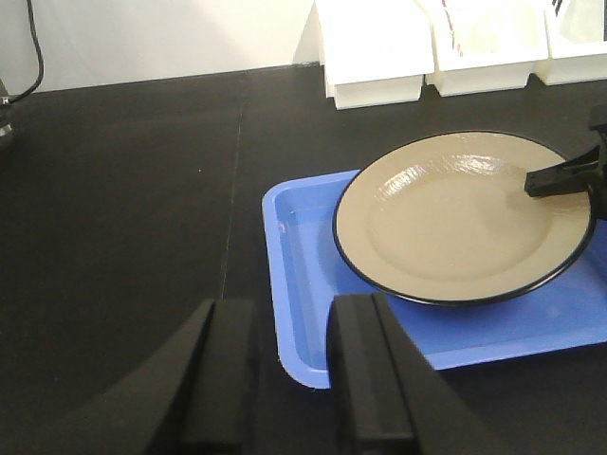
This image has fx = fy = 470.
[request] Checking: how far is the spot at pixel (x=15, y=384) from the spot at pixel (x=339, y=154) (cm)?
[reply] Estimated: 43.9 cm.
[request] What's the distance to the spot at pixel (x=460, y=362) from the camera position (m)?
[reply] About 0.341 m from the camera.
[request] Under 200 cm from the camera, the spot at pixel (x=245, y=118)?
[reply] Yes
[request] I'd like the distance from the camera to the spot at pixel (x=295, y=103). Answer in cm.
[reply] 76.7 cm, roughly.
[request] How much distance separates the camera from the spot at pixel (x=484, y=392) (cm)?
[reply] It's 35.2 cm away.
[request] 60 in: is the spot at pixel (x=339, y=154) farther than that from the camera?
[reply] No
